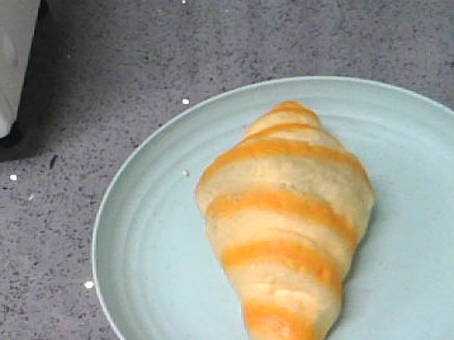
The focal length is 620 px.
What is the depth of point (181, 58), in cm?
43.4
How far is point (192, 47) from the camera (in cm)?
43.8
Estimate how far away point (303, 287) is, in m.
0.269
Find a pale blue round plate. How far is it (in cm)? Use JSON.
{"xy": [440, 277], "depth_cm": 28.8}
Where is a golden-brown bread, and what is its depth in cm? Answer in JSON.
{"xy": [284, 201], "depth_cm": 28.0}
